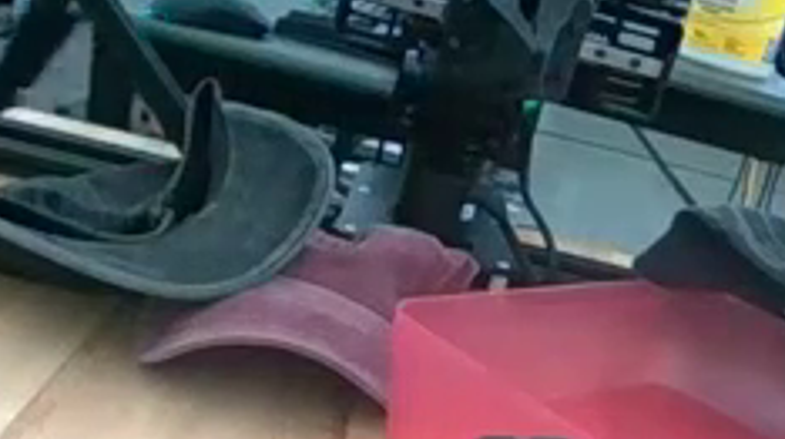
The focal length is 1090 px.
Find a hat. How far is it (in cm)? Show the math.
Pixel: (182, 229)
Edge pixels: (16, 274), (323, 147)
Size in pixels = √((323 − 16)² + (274 − 147)²) = 332 px
Real size ≈ 17.5 cm
Distance = focal length × real size ÷ size in pixels = 1090 × 17.5 ÷ 332 = 57.5 cm
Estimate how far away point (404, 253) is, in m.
0.61
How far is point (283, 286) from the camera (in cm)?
55.0
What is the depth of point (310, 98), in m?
1.10
